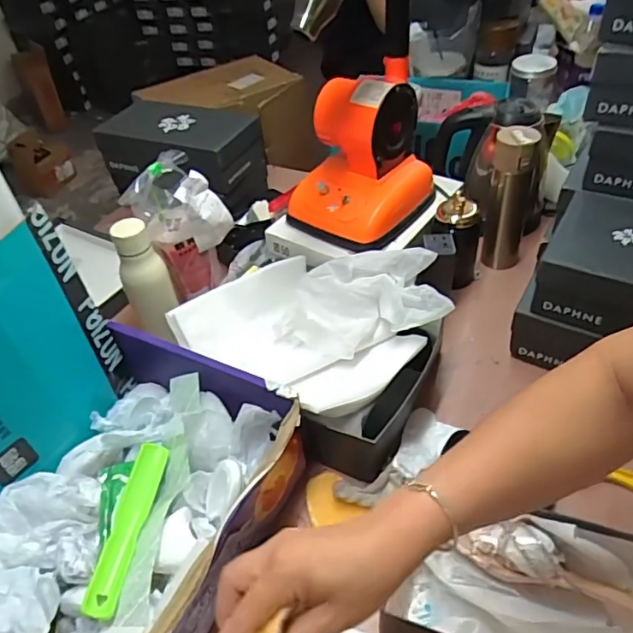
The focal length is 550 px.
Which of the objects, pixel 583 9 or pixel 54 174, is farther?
pixel 54 174

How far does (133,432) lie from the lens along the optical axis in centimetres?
67.6

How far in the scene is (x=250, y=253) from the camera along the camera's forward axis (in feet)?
3.11

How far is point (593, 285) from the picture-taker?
2.225 ft

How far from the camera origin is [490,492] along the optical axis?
0.38m

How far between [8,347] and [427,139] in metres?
0.85

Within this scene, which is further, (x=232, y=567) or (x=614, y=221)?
(x=614, y=221)

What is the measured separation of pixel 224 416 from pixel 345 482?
6.85 inches

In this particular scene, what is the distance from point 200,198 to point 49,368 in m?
0.31

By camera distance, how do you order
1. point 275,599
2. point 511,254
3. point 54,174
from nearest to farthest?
point 275,599 → point 511,254 → point 54,174

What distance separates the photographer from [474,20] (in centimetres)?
121.0

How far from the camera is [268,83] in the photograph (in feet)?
5.80

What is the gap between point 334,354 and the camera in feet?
2.41

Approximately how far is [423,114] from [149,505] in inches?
42.71

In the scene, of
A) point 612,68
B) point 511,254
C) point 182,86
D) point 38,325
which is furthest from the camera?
point 182,86

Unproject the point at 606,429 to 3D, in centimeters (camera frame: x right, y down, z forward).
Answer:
(20.2, 7.9, 38.2)

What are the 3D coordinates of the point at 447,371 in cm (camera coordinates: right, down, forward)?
(19.4, 8.2, 80.9)

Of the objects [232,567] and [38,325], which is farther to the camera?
[38,325]

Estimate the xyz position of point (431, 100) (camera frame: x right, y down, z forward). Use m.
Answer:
(0.272, -0.511, 1.292)

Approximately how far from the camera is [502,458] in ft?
1.25

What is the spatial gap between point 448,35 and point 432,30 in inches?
2.20

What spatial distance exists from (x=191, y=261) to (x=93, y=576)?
44.8 cm

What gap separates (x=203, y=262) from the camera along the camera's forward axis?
852mm
